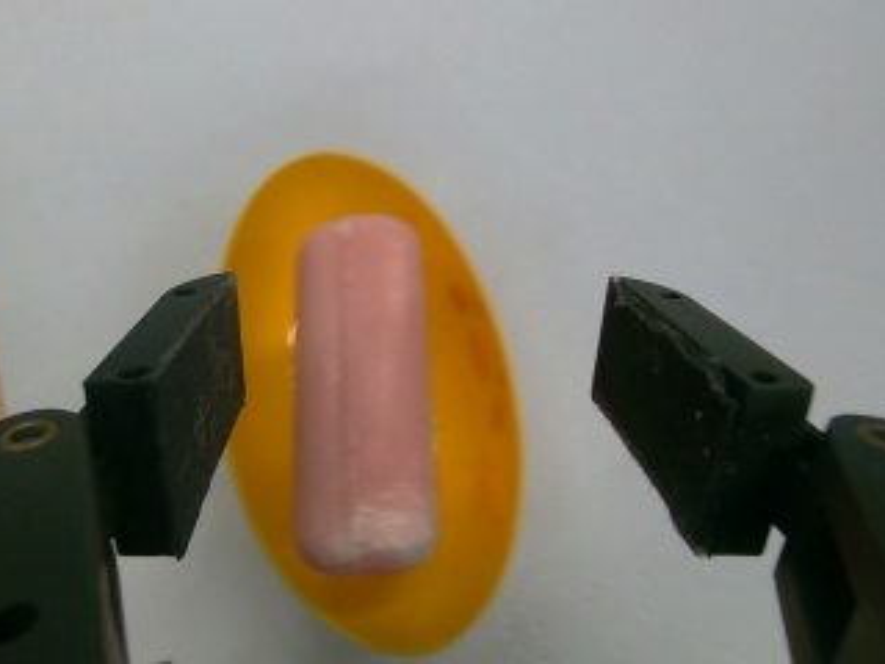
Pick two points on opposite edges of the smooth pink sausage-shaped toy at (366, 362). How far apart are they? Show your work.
True size ≈ 7.3 cm
Edges: (366, 217), (366, 571)
Size in pixels = 571 - 217 = 354 px
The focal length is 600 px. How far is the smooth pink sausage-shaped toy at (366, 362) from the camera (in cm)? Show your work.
Distance = focal length · true size / size in pixels = 600 · 7.3 / 354 = 12.4 cm
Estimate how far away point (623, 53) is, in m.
0.253
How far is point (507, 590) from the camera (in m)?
0.183
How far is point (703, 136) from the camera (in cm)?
24.1
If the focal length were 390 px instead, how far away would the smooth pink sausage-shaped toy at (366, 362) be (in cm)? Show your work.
Distance = focal length · true size / size in pixels = 390 · 7.3 / 354 = 8.0 cm
